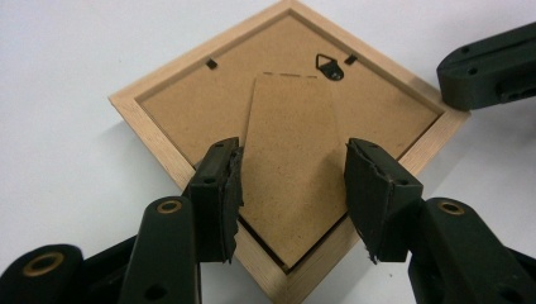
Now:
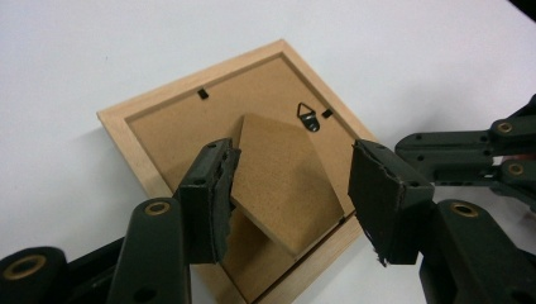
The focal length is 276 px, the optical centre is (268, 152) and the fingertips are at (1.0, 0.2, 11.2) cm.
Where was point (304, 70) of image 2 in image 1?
[317, 21]
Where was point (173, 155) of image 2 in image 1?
[187, 126]
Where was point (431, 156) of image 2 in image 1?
[488, 64]
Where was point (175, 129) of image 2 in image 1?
[186, 102]
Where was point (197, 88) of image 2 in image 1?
[204, 58]
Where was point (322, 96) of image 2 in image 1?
[343, 43]
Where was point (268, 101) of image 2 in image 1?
[282, 59]
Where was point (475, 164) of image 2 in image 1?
out of view
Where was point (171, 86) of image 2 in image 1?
[177, 61]
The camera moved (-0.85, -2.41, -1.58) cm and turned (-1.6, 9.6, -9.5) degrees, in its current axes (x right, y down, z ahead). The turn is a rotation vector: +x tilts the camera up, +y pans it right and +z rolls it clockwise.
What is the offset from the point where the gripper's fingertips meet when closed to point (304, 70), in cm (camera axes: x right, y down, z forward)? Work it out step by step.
In image 1: (317, 21)
Lens distortion: small
With the camera's turn undone = (317, 21) rotated by (1.6, -9.6, 9.5) degrees = (292, 21)
Disparity in y = 21 - 70 = -49 px
Pixels from centre = 21 - 152 = -131 px
Depth = (focal length * move down - pixels from centre * move ahead) / disparity = (276 * (-2.41) - (-131) * (-1.58)) / (-49) = (-665.16 - 206.98) / (-49) = -872.14 / (-49) = 17.8 cm
Right of the camera = (x - centre x) * depth / focal length = (304 - 268) * 17.8 / 276 = 2.3 cm
Down from the camera = (y - centre y) * depth / focal length = (70 - 152) * 17.8 / 276 = -5.3 cm
From the fingertips = (right, down, depth) - fingertips = (2.3, -5.3, 17.8) - (1.0, 0.2, 11.2) = (1.3, -5.5, 6.6) cm
Between the fingers? no
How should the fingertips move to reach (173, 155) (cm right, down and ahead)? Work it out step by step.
In image 1: (187, 126)
Lens distortion: small
With the camera's turn undone = (187, 126) rotated by (1.6, -9.6, 9.5) degrees = (140, 98)
Disparity in y = 98 - 155 = -57 px
Pixels from centre = 98 - 152 = -54 px
Depth = (focal length * move down - pixels from centre * move ahead) / disparity = (276 * (-2.41) - (-54) * (-1.58)) / (-57) = (-665.16 - 85.32) / (-57) = -750.48 / (-57) = 13.2 cm
Right of the camera = (x - centre x) * depth / focal length = (173 - 268) * 13.2 / 276 = -4.5 cm
Down from the camera = (y - centre y) * depth / focal length = (155 - 152) * 13.2 / 276 = 0.1 cm
From the fingertips = (right, down, depth) - fingertips = (-4.5, 0.1, 13.2) - (1.0, 0.2, 11.2) = (-5.5, -0.1, 2.0) cm
Between the fingers? no
